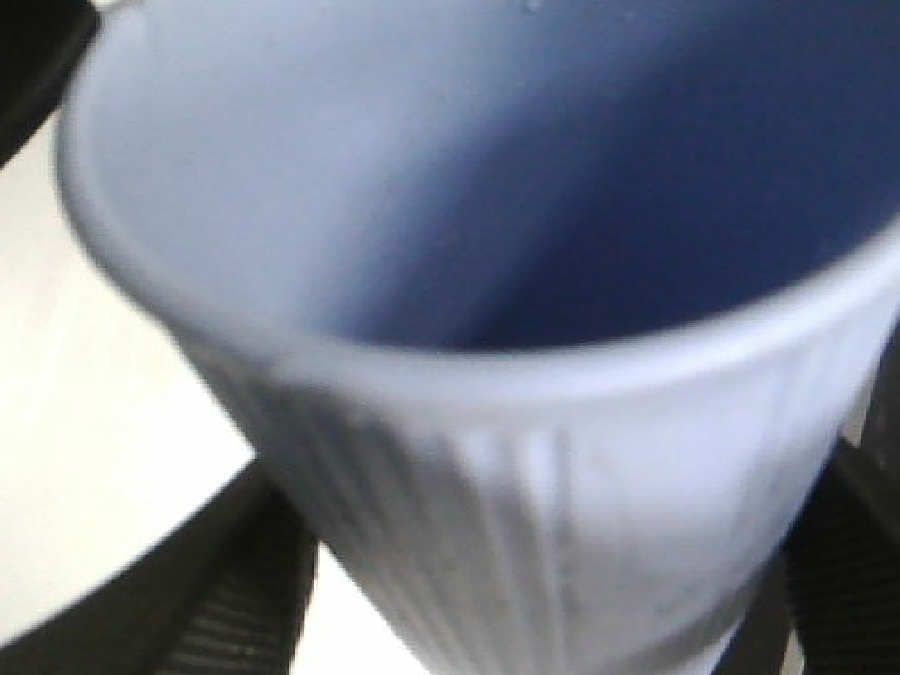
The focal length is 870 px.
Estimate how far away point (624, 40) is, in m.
0.117
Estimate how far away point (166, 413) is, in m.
0.348
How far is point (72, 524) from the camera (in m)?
0.346
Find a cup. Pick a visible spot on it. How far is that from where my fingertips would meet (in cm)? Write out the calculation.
Where the fingertips would meet: at (563, 499), depth ~ 11.7 cm
Cup: at (534, 186), depth ~ 13.3 cm
Ahead = object depth - fingertip depth = 13.3 - 11.7 = 1.6 cm
Right of the fingertips ~ -0.4 cm
Down from the fingertips ~ -4.3 cm
Distance = sqrt(ahead**2 + right**2 + down**2) = sqrt(1.6**2 + (-0.4)**2 + (-4.3)**2) = 4.6 cm
